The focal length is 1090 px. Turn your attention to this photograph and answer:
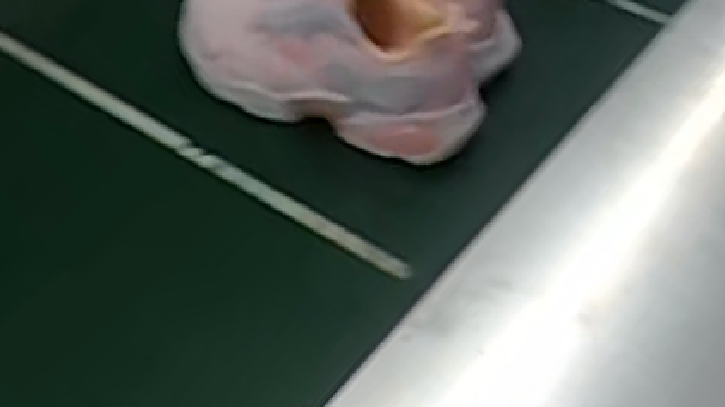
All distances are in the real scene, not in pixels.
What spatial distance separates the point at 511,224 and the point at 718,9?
0.263 metres

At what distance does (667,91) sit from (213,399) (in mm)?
342

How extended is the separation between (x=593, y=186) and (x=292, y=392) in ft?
0.684

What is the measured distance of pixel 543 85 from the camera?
0.786 metres

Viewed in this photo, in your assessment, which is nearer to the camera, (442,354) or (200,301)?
(442,354)

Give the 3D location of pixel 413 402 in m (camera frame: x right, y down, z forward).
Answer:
(0.024, 0.096, 0.529)

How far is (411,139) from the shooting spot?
26.83 inches

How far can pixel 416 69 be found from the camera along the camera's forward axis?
0.652 meters

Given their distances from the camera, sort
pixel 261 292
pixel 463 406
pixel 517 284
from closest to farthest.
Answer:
pixel 463 406 < pixel 517 284 < pixel 261 292

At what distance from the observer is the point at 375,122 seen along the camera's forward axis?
0.684 metres

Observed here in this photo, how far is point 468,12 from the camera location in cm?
66.1

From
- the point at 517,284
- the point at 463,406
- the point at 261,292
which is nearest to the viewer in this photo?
the point at 463,406

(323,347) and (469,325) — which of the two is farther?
(323,347)

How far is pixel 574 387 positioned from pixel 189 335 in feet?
0.758

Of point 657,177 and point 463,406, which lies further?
point 657,177

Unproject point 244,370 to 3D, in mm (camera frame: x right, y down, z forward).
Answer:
(-69, 97, 635)

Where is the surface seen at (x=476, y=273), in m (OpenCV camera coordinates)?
(0.061, 0.038, 0.589)

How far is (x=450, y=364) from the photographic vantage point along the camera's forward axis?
545 mm

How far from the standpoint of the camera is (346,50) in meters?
0.661

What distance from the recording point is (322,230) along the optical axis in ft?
2.140

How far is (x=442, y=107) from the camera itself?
0.669 meters

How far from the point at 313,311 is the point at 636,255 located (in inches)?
7.38

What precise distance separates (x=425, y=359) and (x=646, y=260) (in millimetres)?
145
